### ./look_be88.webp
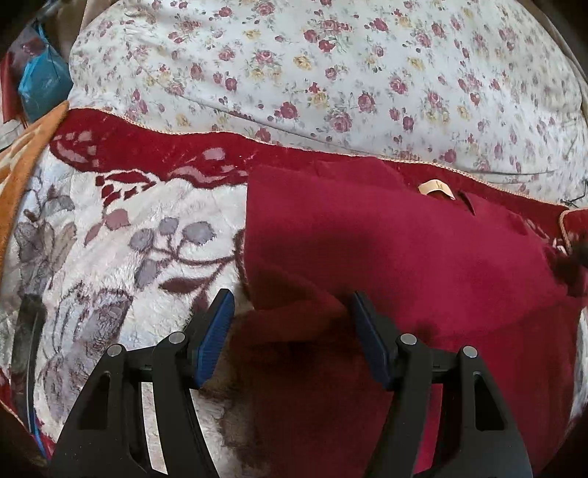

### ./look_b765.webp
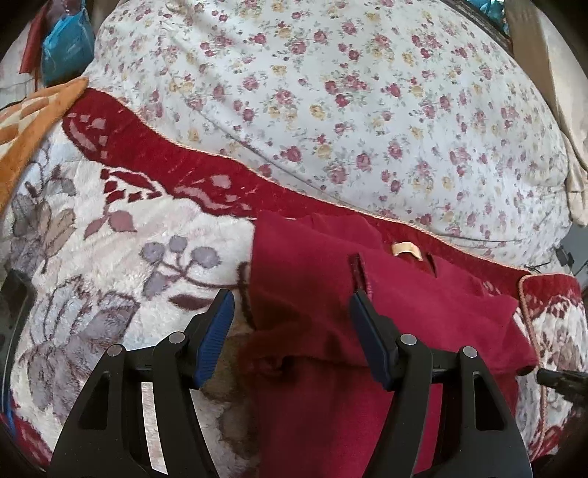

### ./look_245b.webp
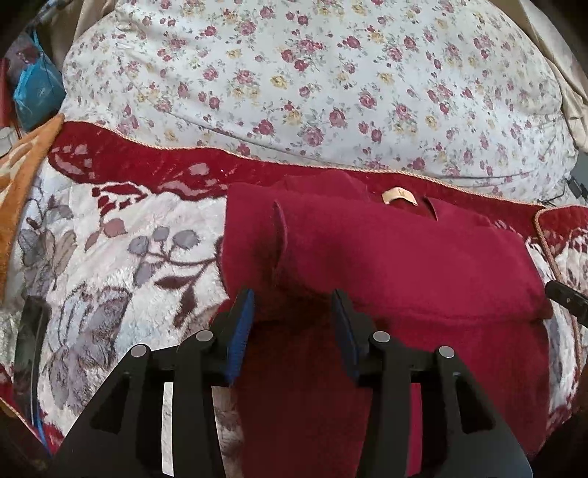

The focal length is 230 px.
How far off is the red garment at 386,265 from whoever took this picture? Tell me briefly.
The red garment at 386,265 sits about 146 millimeters away.

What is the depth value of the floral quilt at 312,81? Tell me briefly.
The depth is 282 millimeters.

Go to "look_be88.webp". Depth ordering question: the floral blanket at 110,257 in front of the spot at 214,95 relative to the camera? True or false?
true

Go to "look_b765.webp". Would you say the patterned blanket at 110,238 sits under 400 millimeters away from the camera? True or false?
true

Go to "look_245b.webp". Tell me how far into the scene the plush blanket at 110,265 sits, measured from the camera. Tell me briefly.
The camera is 173 millimeters from the plush blanket at 110,265.

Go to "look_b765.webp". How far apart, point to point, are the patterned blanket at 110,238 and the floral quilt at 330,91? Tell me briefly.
Approximately 364 millimeters.

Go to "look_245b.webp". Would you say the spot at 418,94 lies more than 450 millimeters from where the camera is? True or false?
false

